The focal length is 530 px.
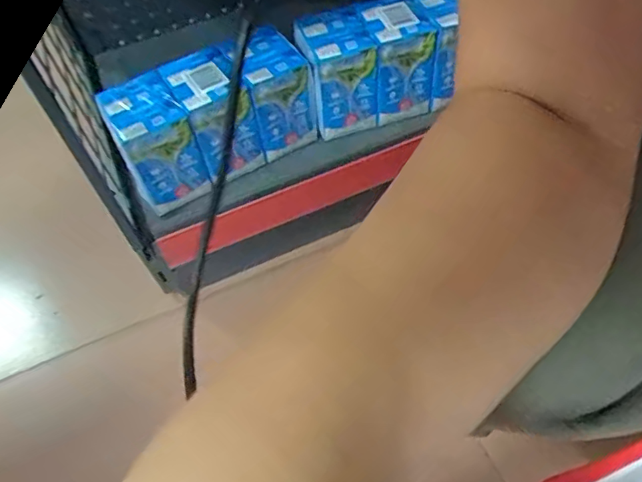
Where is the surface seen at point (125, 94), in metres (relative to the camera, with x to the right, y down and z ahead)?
(-0.192, -0.144, 0.515)

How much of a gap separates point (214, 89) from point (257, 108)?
4.7cm

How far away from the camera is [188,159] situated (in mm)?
531

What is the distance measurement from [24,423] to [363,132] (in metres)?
0.535

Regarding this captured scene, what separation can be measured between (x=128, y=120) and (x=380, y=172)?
27.9 centimetres

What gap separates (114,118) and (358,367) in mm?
477

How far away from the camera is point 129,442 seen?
67.8 centimetres

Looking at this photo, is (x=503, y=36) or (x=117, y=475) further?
(x=117, y=475)

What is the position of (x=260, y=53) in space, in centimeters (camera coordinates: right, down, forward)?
(-6.0, -18.6, 52.1)

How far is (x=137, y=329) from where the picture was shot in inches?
26.50

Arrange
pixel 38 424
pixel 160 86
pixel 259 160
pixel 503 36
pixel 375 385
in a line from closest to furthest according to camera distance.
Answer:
1. pixel 503 36
2. pixel 160 86
3. pixel 259 160
4. pixel 38 424
5. pixel 375 385

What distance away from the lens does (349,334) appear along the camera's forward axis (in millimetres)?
758

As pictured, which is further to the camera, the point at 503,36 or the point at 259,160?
the point at 259,160

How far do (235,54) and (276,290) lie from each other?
0.305m

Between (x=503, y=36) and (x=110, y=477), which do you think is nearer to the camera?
(x=503, y=36)

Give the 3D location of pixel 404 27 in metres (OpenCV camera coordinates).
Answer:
(0.084, -0.215, 0.528)

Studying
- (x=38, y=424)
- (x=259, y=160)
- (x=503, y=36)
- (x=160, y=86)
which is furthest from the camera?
(x=38, y=424)

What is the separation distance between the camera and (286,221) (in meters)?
0.593

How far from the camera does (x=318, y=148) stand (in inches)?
23.46

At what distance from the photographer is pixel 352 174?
59.6cm

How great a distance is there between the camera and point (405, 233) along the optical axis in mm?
759

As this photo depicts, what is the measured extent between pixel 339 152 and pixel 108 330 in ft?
1.212

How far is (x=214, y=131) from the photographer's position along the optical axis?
0.523m
